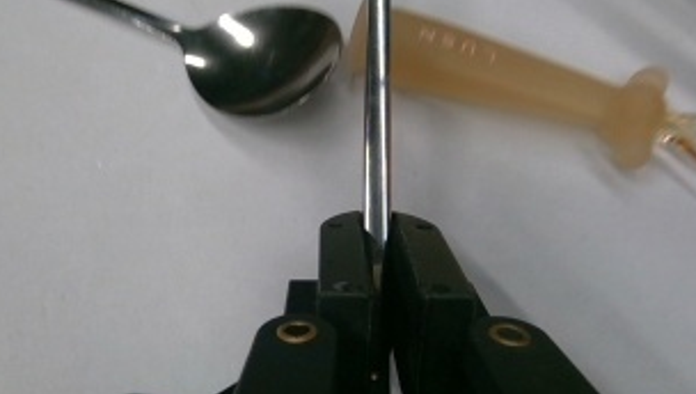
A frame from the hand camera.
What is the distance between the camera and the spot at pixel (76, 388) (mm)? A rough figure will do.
Approximately 110 mm.
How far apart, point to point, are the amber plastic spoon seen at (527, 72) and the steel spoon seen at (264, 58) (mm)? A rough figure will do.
Straight line: 66 mm.
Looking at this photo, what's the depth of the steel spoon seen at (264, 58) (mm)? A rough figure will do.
Around 122 mm.
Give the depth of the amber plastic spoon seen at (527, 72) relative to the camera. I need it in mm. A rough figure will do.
Estimated at 128 mm.
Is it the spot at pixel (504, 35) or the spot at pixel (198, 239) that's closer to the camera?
That's the spot at pixel (198, 239).
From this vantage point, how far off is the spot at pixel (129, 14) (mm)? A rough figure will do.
It's 150 mm away.
